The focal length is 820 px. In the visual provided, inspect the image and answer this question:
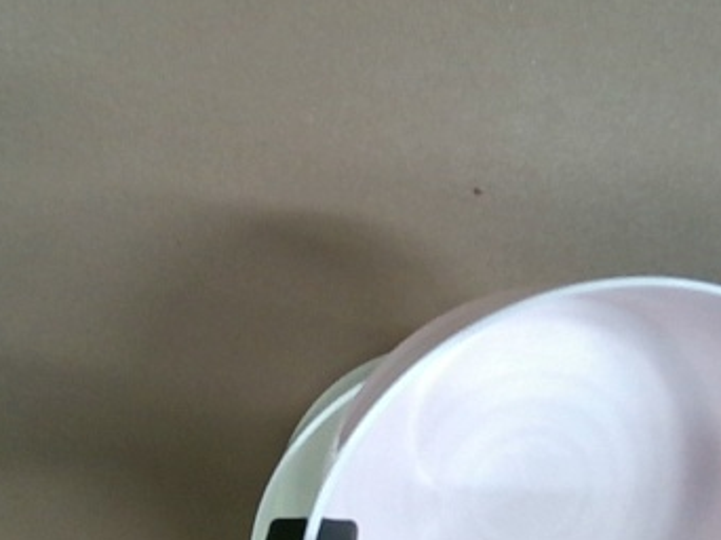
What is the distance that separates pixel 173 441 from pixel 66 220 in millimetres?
72

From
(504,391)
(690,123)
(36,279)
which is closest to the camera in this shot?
(504,391)

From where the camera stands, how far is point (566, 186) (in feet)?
0.821

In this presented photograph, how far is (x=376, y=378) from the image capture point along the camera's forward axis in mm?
179

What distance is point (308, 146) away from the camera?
0.777 feet

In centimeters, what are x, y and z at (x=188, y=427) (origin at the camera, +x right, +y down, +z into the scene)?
(-5.1, 4.7, 24.3)

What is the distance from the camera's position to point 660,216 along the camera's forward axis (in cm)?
25.6

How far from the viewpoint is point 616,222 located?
0.254 meters

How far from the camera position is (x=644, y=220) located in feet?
0.838

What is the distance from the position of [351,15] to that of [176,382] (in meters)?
0.118

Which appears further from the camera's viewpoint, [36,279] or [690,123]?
[690,123]

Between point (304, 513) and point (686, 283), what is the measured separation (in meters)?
0.130

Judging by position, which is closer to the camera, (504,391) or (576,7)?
(504,391)

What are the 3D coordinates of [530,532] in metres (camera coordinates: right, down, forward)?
(0.043, 0.066, 0.203)

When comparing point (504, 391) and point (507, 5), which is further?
point (507, 5)

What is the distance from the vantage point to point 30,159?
0.741 feet

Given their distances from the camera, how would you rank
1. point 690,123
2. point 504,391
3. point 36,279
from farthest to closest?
1. point 690,123
2. point 36,279
3. point 504,391

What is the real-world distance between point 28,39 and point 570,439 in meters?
0.177

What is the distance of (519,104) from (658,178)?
0.051m

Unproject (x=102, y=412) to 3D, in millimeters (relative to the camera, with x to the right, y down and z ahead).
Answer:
(-76, 42, 239)

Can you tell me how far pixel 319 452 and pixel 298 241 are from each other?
0.063 meters

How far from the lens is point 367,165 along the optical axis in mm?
240

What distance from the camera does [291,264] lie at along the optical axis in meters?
0.241
